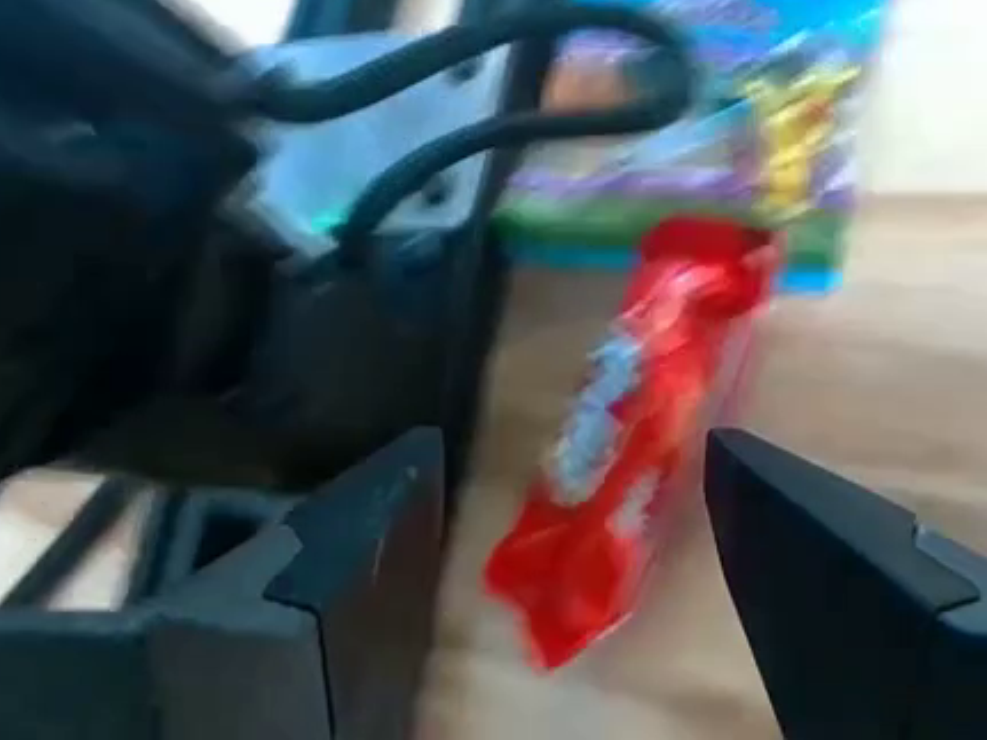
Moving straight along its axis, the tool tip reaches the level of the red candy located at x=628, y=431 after 0.9 inches.
